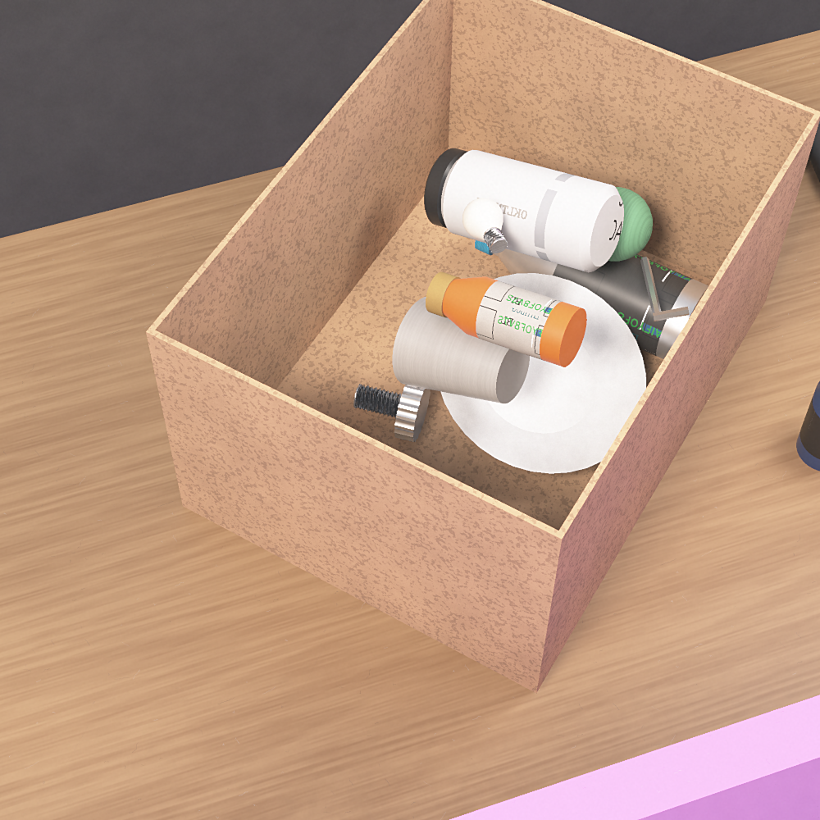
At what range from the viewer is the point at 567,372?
4.188 feet

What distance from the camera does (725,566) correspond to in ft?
4.029

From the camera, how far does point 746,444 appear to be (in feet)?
4.223

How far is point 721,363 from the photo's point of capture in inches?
50.60

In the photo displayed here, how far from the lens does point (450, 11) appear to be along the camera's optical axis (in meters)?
1.291

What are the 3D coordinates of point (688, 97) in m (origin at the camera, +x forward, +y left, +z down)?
(1.232, -0.205, -0.231)

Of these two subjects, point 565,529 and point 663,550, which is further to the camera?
point 663,550

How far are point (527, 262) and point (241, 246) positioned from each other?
274 millimetres

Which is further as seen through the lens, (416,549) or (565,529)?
(416,549)

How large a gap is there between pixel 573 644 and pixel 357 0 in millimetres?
748

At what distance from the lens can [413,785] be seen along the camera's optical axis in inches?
44.60

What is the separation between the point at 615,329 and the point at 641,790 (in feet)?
2.520

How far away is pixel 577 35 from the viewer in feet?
4.082

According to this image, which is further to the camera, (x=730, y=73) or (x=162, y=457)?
(x=730, y=73)

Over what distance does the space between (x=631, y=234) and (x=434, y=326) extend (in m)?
0.183

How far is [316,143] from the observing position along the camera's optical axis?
1172 mm

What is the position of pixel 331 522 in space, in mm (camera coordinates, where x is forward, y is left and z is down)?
(1138, 53, 77)

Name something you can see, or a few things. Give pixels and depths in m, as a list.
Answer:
- bolt [397, 407]: 1.265 m
- bulb [485, 223]: 1.203 m
